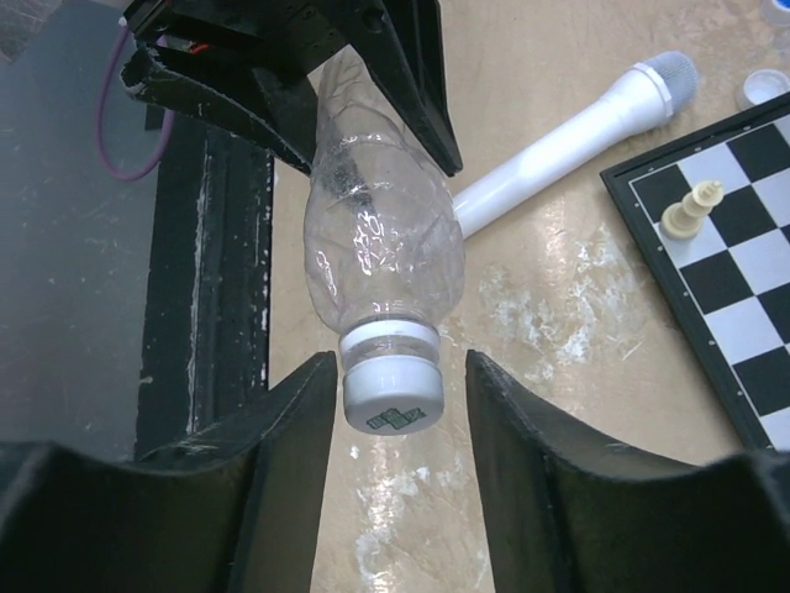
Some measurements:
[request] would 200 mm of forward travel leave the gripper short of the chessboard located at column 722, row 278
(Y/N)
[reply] N.
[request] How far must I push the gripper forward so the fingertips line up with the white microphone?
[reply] Approx. 247 mm.
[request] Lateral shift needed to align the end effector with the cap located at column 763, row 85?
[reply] 265 mm to the right.
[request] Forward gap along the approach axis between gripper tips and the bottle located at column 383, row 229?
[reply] Approx. 35 mm.
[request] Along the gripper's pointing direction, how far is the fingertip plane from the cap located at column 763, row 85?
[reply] Approx. 268 mm.
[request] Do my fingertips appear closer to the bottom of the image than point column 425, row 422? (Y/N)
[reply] N.
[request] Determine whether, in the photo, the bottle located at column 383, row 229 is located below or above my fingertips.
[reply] Above.
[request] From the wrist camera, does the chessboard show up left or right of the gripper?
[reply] Right.
